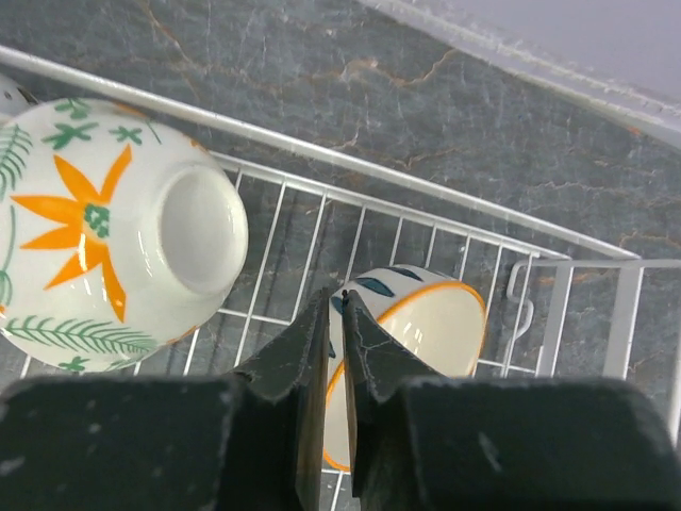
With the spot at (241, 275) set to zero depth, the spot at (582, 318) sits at 0.083 meters.
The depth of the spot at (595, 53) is 0.337 meters.
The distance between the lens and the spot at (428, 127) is 0.332 meters.
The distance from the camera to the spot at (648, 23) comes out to 0.308 meters.
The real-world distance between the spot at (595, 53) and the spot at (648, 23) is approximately 0.037 meters.
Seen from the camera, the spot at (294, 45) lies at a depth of 0.303 meters.
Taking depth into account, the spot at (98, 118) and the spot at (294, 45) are 0.188 meters apart.
